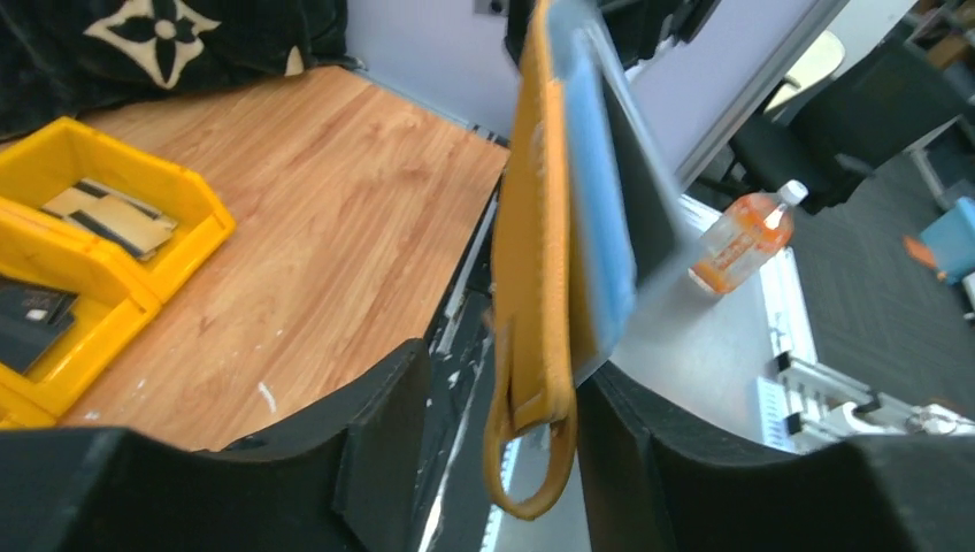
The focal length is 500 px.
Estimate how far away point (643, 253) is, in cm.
8.6
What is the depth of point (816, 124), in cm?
230.2
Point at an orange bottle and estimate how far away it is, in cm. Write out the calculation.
Position in the image: (750, 235)
Edges: (699, 283), (800, 182)
Apparent size = sqrt((800 - 699)^2 + (283 - 182)^2) = 143 px
Real size: about 20.5 cm
Depth = focal length * real size / apparent size = 500 * 20.5 / 143 = 71.7 cm
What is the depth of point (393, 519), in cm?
10.4
